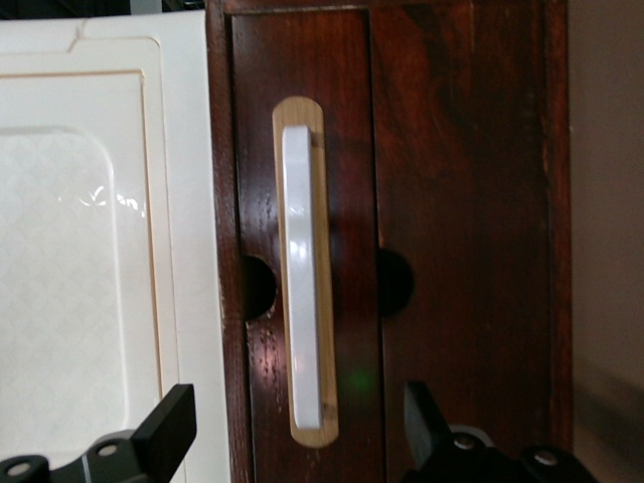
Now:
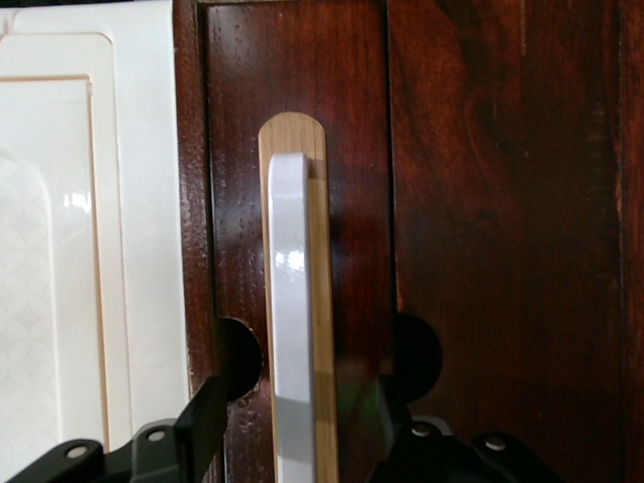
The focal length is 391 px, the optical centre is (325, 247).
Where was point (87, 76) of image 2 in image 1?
[139, 71]
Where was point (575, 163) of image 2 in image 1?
[512, 133]
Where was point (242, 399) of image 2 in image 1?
[260, 318]
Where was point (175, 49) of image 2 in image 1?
[208, 50]
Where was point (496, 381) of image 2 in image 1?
[454, 301]
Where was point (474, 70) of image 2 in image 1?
[436, 63]
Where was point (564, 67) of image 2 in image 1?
[503, 61]
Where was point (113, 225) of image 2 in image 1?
[161, 186]
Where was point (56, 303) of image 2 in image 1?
[117, 247]
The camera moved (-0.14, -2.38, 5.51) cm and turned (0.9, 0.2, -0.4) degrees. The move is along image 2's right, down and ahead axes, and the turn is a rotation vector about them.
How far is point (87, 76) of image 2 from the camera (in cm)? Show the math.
In image 1: (139, 71)
Lens distortion: small
With the camera's turn undone = (139, 71) rotated by (-0.9, -0.2, 0.4) degrees = (140, 77)
Shift in x = 140 − 87 = 53 px
Pixels from centre = 140 − 325 = -185 px
Depth = (focal length × move right − pixels from centre × move ahead) ÷ shift = (391 × (-0.14) − (-185) × 5.51) ÷ 53 = (-54.74 − (-1019.35)) ÷ 53 = 964.61 ÷ 53 = 18.2 cm
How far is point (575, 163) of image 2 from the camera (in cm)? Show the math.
In image 1: (512, 133)
Lens distortion: small
With the camera's turn undone = (512, 133) rotated by (-0.9, -0.2, 0.4) degrees = (510, 141)
Shift in x = 510 − 575 = -65 px
Pixels from centre = 510 − 325 = 185 px
Depth = (focal length × move right − pixels from centre × move ahead) ÷ shift = (391 × (-0.14) − 185 × 5.51) ÷ (-65) = (-54.74 − 1019.35) ÷ (-65) = -1074.09 ÷ (-65) = 16.5 cm
